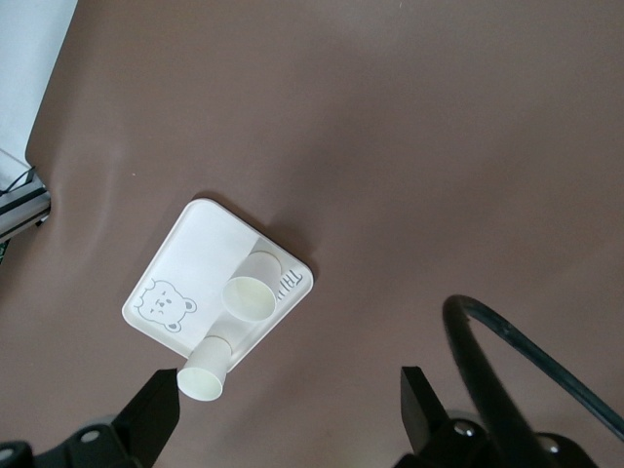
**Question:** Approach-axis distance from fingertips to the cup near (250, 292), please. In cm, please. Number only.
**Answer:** 33.5

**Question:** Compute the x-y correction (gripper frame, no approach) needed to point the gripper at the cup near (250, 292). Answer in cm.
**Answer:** left: 7.2 / down: 5.6

